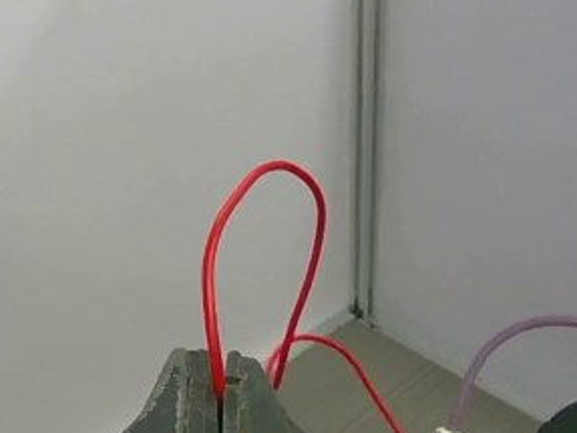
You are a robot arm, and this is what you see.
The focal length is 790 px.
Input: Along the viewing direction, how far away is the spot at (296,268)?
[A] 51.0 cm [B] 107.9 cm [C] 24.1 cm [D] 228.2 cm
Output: B
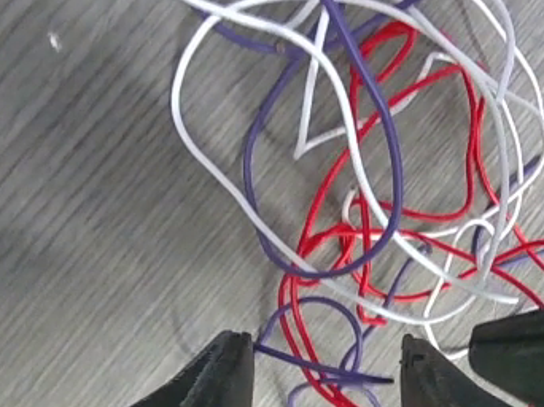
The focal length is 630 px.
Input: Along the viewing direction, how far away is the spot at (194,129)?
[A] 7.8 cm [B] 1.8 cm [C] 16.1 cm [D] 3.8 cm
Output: C
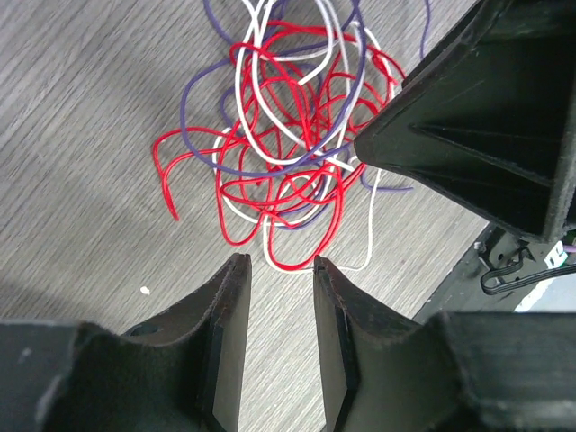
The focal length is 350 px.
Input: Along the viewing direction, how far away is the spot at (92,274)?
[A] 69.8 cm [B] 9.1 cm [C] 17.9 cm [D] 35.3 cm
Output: C
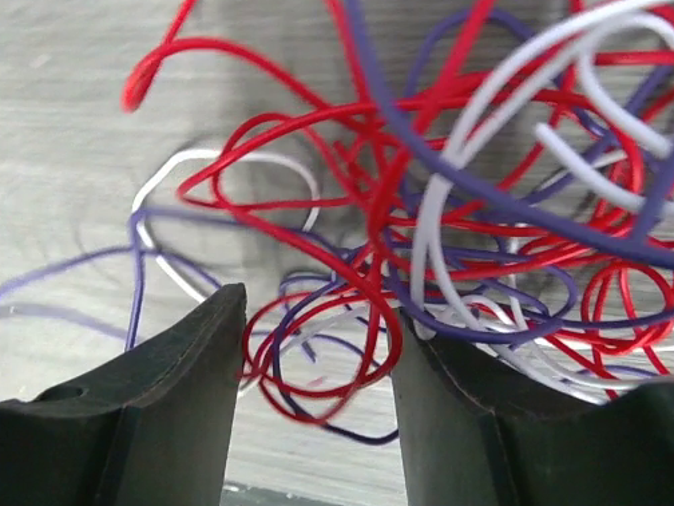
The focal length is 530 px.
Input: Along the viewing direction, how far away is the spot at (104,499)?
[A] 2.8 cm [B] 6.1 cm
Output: B
